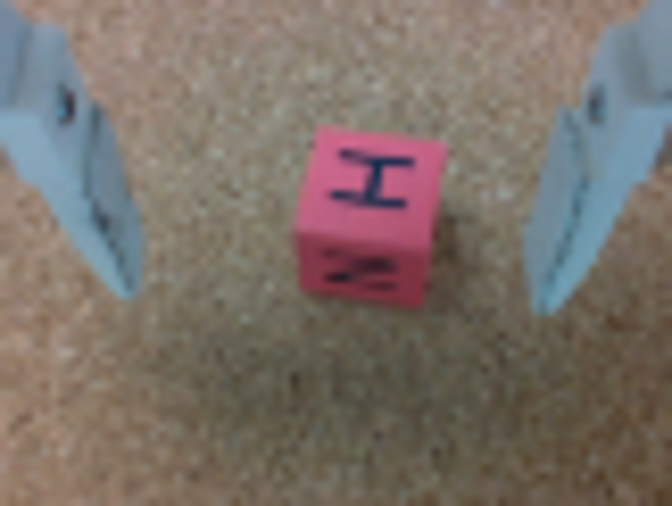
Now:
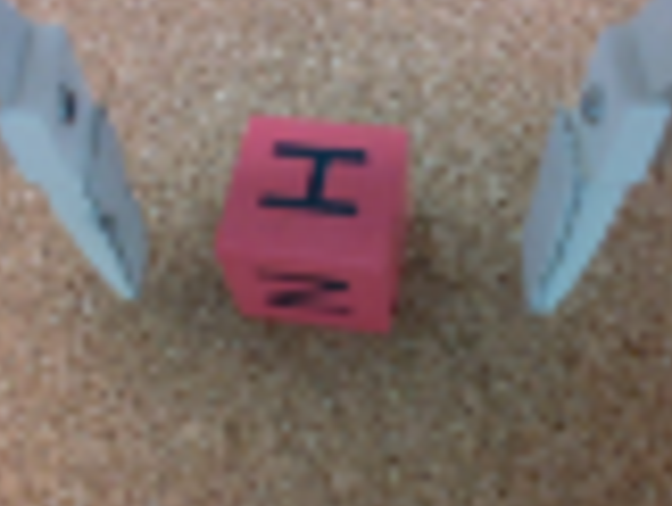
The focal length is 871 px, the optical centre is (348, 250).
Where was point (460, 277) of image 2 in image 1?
[479, 264]
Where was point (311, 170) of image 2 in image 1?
[369, 173]
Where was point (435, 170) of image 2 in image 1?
[458, 177]
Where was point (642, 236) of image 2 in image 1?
[626, 235]
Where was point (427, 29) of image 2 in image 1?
[451, 58]
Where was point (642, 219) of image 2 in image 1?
[627, 222]
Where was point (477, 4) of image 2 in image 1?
[493, 38]
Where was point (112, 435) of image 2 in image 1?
[198, 382]
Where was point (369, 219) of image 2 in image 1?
[415, 214]
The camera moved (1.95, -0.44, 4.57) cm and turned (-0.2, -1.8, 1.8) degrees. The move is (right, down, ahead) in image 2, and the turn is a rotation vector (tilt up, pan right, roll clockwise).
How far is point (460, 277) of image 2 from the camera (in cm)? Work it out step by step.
Same point in image 1: (479, 264)
Lens distortion: small
With the camera's turn undone = (479, 264) rotated by (0.2, 1.8, -1.8) degrees = (507, 256)
Parallax in x = 507 - 460 = 47 px
Pixels from centre = 507 - 348 = 159 px
Depth = (focal length · move right - pixels from centre · move ahead) / parallax = (871 · 1.95 - 159 · 4.57) / 47 = (1698.45 - 726.63) / 47 = 971.82 / 47 = 20.7 cm
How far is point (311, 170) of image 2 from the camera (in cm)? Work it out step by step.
Same point in image 1: (369, 173)
Lens distortion: small
With the camera's turn undone = (369, 173) rotated by (0.2, 1.8, -1.8) degrees = (394, 169)
Parallax in x = 394 - 311 = 83 px
Pixels from centre = 394 - 348 = 46 px
Depth = (focal length · move right - pixels from centre · move ahead) / parallax = (871 · 1.95 - 46 · 4.57) / 83 = (1698.45 - 210.22) / 83 = 1488.23 / 83 = 17.9 cm
